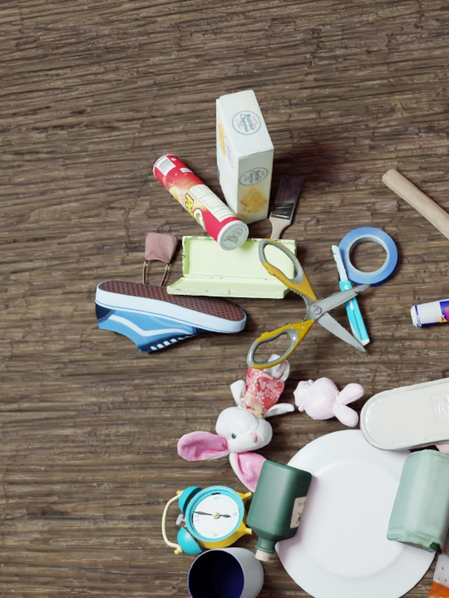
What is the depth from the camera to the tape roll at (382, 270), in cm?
116.8
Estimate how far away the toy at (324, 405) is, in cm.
109.6
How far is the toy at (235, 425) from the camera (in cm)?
110.3
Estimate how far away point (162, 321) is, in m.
1.150
